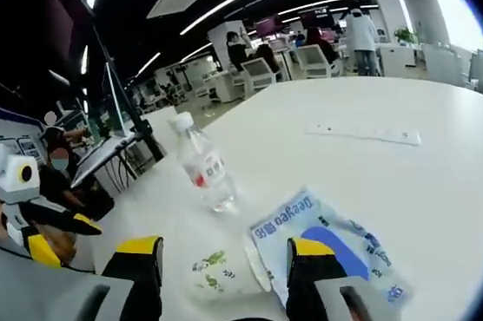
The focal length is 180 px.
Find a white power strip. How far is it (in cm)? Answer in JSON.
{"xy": [367, 134], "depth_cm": 31.3}
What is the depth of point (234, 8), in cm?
402.3
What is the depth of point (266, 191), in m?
0.316
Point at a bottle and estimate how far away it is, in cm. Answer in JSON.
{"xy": [200, 160], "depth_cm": 26.1}
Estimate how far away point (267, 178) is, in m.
0.343
